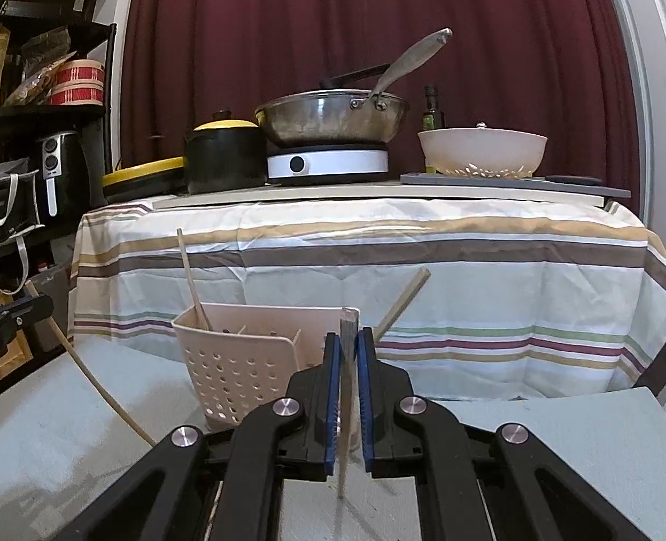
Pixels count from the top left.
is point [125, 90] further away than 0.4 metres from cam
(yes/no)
Yes.

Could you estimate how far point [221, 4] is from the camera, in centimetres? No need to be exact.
About 84 centimetres.

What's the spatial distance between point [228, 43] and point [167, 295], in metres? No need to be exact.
Best guess: 0.90 metres.

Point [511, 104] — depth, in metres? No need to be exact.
Close to 0.75 metres.

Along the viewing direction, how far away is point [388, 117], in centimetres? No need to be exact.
Looks like 55 centimetres.

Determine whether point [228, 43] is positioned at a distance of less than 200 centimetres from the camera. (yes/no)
Yes.

